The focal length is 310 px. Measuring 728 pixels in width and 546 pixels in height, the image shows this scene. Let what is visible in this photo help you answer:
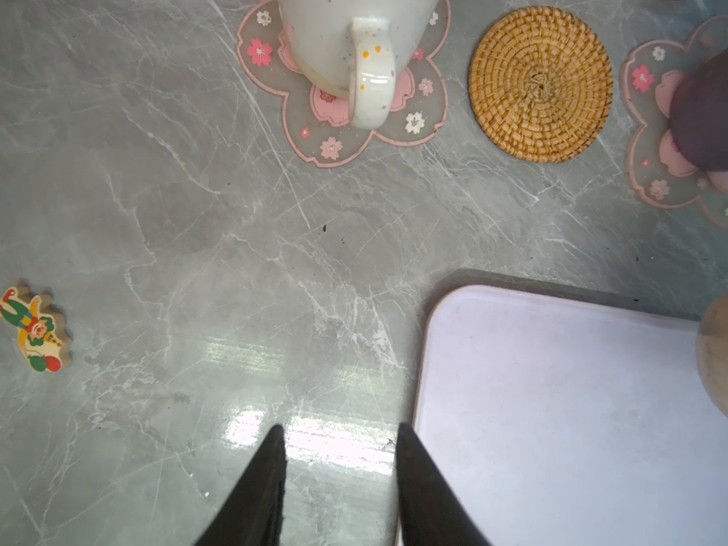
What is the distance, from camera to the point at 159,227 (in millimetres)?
200

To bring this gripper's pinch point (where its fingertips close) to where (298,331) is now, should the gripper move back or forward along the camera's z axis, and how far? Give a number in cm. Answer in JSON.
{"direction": "forward", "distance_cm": 11.6}

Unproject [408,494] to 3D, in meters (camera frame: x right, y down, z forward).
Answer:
(0.011, 0.050, 0.076)

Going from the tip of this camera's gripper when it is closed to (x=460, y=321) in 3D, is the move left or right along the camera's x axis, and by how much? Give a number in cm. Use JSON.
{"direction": "right", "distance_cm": 7.4}

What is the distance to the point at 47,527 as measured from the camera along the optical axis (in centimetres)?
18.9

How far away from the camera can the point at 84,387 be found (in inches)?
7.59

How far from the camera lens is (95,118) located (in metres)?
0.194

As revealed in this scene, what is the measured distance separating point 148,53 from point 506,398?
1.112 ft

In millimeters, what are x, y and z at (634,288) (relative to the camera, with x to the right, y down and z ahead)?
(203, 11, 246)

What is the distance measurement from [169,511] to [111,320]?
0.127m

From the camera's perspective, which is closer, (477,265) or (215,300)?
(215,300)

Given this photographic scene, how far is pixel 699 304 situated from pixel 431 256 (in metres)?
0.212

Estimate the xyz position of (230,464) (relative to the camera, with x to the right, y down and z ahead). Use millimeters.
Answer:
(-92, 123, 205)

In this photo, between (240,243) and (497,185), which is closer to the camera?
(240,243)

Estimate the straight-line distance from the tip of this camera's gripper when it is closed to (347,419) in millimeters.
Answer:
130

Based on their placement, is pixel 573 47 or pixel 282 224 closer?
pixel 282 224

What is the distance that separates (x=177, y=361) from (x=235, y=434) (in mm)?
61

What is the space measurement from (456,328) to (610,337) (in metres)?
0.117

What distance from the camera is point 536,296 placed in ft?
0.720

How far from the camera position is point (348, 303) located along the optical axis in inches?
8.53

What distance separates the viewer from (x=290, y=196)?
211 millimetres

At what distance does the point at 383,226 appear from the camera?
22.0 cm

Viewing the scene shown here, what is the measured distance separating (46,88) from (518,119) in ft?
1.076

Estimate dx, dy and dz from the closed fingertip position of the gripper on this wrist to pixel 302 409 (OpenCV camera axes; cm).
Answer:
(-3.7, 4.0, 11.6)

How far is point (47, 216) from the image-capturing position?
0.623 feet
